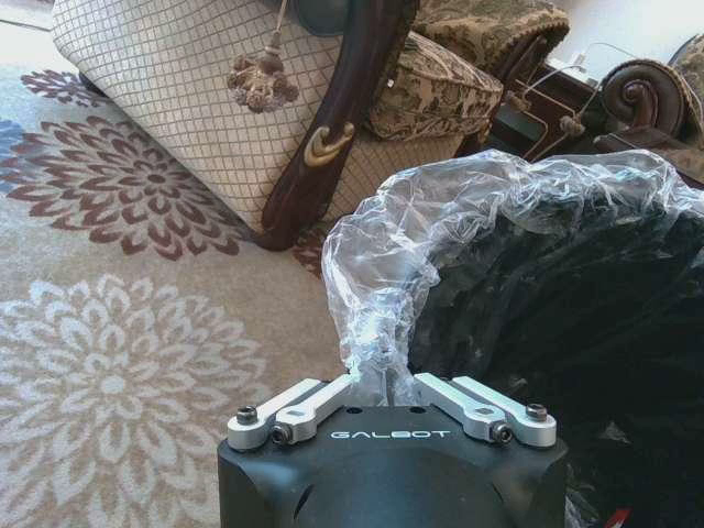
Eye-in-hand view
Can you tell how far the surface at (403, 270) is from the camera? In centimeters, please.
17.7 centimeters
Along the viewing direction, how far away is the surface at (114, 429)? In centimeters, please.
54.7 centimeters
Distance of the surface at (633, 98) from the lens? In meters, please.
1.550 meters
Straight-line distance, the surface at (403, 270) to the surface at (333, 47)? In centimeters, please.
65.1 centimeters
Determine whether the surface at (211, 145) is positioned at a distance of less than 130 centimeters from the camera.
Yes
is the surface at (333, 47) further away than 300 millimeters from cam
Yes
